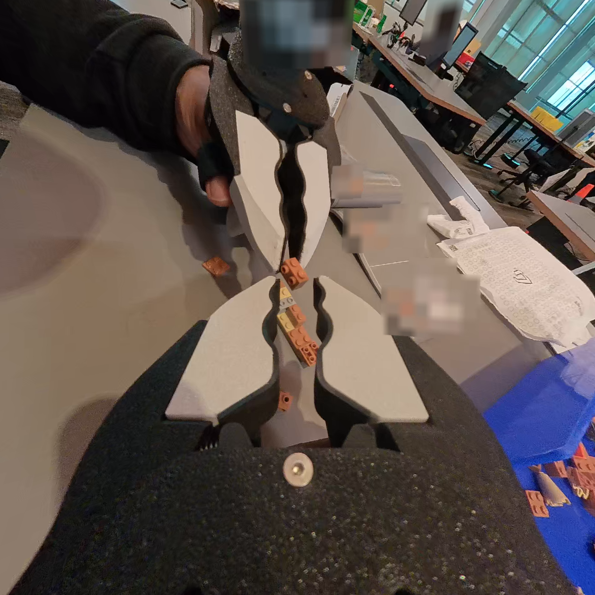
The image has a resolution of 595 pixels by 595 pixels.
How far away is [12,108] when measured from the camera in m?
1.190

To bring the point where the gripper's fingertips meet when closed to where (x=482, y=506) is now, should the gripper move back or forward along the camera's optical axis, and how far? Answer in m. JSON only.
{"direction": "back", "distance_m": 0.096}

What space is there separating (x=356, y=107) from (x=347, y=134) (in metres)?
0.174

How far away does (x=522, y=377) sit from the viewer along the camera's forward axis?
11.14 inches

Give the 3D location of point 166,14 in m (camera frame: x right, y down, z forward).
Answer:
(-0.247, -0.534, 0.470)

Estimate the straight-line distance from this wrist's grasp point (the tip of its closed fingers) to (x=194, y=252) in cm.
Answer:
11.7

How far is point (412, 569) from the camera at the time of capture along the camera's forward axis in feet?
0.126

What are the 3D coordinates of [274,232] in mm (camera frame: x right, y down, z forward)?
(-13, -36, 140)

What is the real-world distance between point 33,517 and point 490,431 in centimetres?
18.3

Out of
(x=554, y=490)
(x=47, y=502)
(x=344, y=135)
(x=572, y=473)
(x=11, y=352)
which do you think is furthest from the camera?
(x=344, y=135)

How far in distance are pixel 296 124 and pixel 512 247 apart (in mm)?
407

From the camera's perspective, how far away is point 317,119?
0.171m

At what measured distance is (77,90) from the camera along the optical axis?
8.56 inches

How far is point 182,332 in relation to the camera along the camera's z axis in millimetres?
176

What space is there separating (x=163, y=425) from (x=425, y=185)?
56.8cm

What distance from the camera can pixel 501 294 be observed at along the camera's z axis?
1.087 feet

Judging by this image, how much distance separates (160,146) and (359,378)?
0.972 feet

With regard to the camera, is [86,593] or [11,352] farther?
[11,352]

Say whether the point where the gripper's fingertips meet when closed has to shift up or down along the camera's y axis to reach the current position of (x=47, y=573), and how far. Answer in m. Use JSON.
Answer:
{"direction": "down", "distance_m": 0.054}

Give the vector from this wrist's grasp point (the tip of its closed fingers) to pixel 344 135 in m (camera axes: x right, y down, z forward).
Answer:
(0.088, -0.295, 0.326)

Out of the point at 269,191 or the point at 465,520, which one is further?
the point at 269,191

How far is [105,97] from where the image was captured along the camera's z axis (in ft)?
0.713

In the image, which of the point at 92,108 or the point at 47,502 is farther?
the point at 92,108

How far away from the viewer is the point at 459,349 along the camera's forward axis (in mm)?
270

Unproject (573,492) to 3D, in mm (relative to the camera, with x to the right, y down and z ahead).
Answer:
(242, 171, 219)

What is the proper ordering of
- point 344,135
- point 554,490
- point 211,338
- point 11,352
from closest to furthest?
point 211,338 < point 11,352 < point 554,490 < point 344,135

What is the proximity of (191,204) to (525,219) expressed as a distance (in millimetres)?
4621
